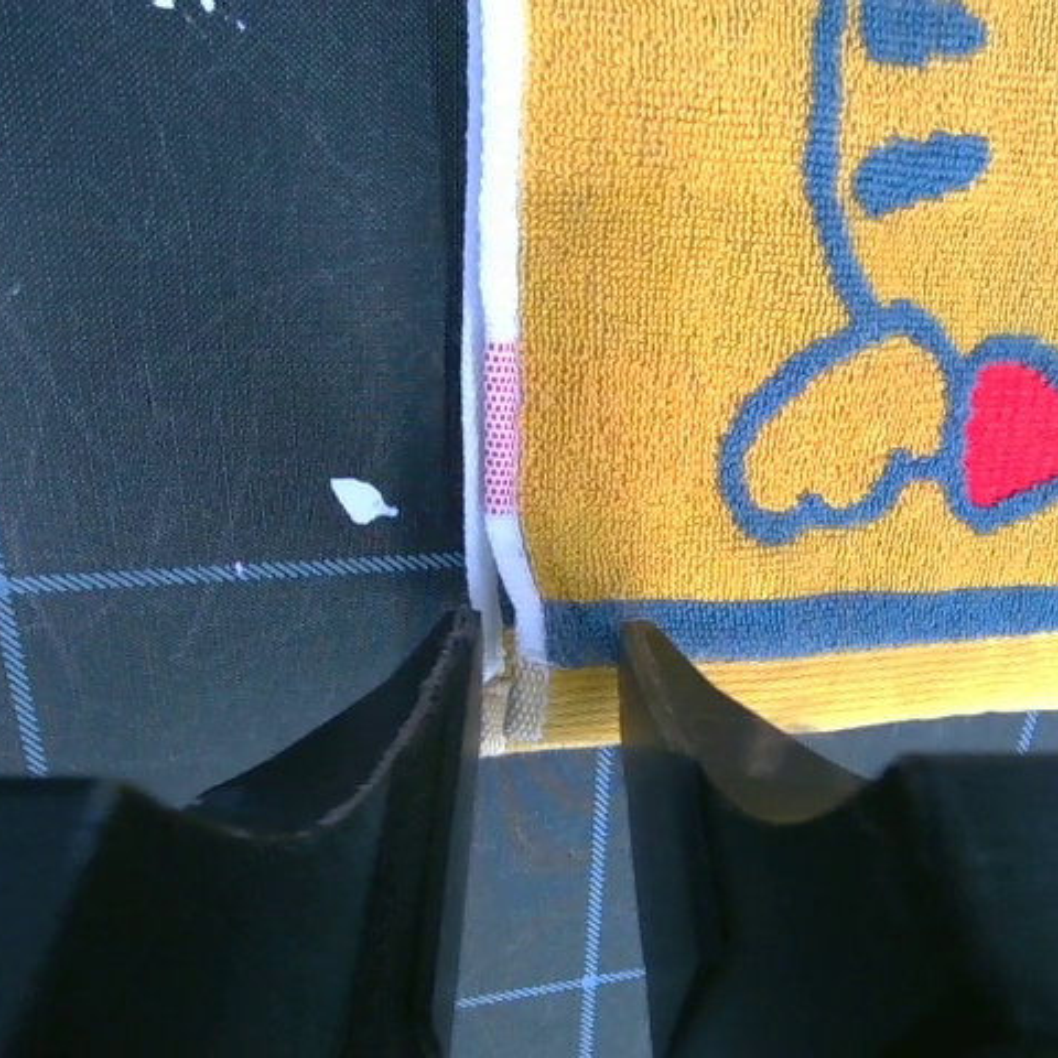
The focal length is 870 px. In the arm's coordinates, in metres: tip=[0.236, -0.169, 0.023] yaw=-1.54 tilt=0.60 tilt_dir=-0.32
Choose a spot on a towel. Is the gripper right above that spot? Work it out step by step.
Towel: pixel (871, 351)
Where the gripper would land: (543, 628)
Error right in the picture ≈ 0.059 m
Error up in the picture ≈ 0.047 m
Picture right, in the arm's axes = (cos(yaw), sin(yaw)) = (cos(-1.54), sin(-1.54)) = (0.031, -1.000)
Picture up, in the arm's axes = (-sin(yaw), cos(yaw)) = (1.000, 0.031)
Move = error right × picture right + error up × picture up = 0.059 × (0.031, -1.000) + 0.047 × (1.000, 0.031) = (0.049, -0.058) m
New position = tip + move = (0.236, -0.169) + (0.049, -0.058) = (0.285, -0.227) m
Distance to move = √(0.049² + (-0.058)²) = 0.076 m
Lined up (within 0.02 m)? 0.076 ≥ 0.02, so no
